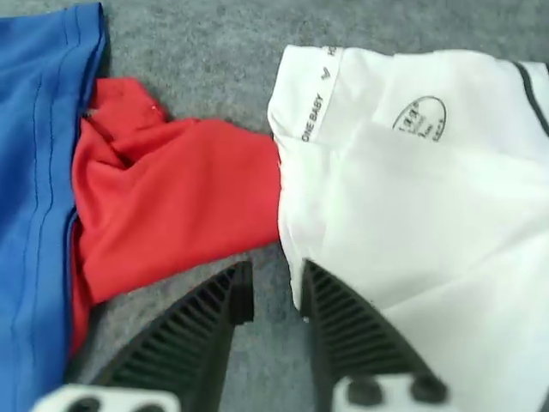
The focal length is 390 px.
So how far is pixel (136,263) from pixel (135,133)? In centimeters, please.
6.2 cm.

what depth is pixel (485,138) at
In centimeters, please.
17.5 cm.

How much distance separates the camera from pixel (136,263)? In centimeters, please.
16.1 cm.

